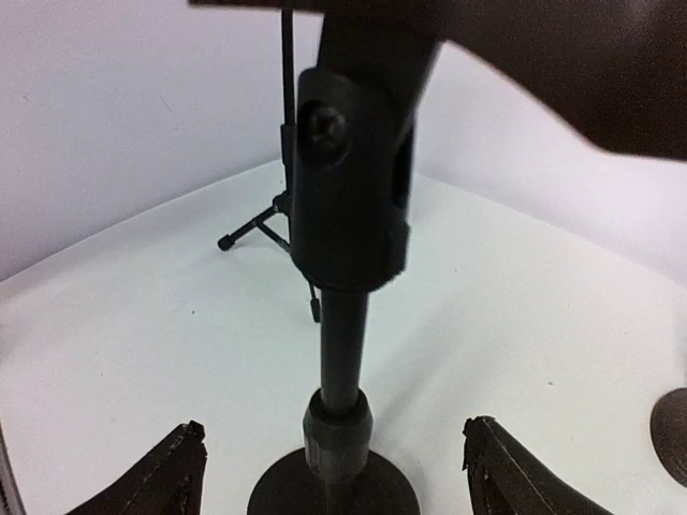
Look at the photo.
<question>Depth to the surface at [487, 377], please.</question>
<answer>11.4 in</answer>
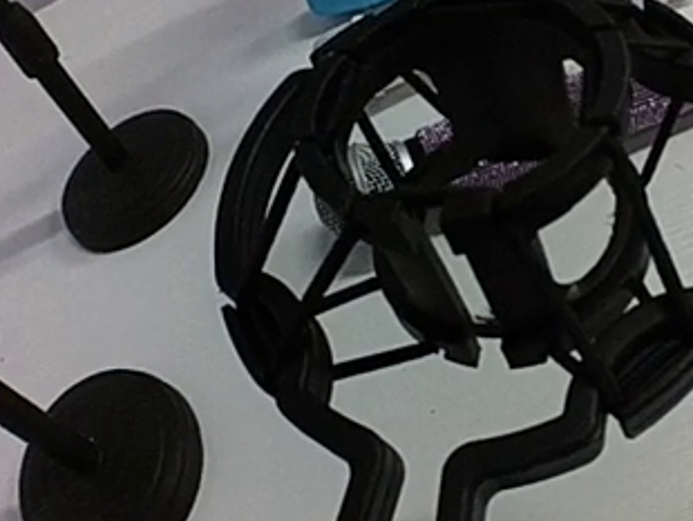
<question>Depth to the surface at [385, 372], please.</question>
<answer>13.5 in</answer>
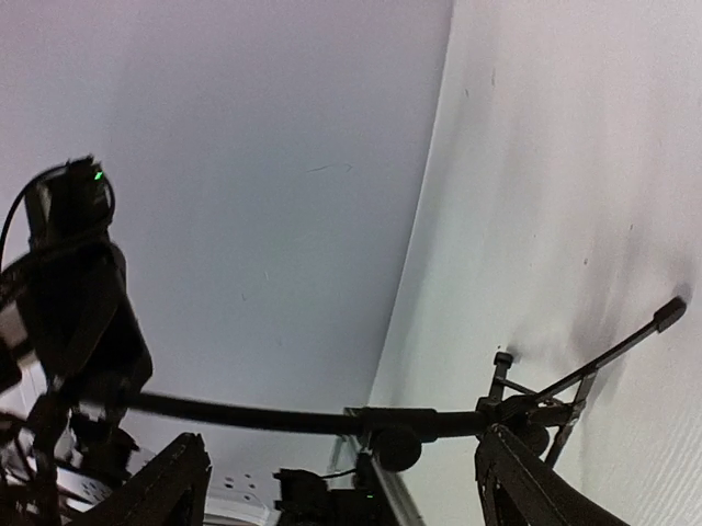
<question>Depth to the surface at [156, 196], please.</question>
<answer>19.7 in</answer>
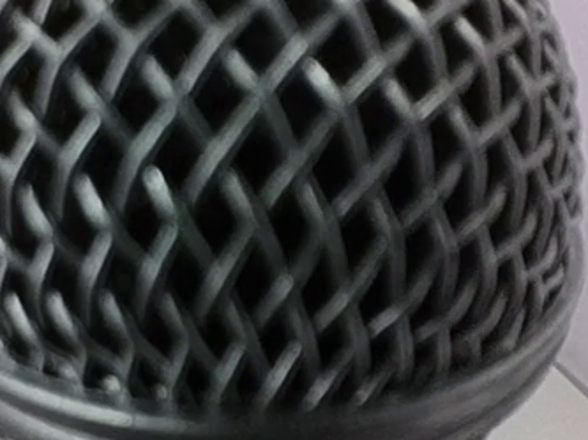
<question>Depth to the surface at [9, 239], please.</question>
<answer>1.6 in</answer>
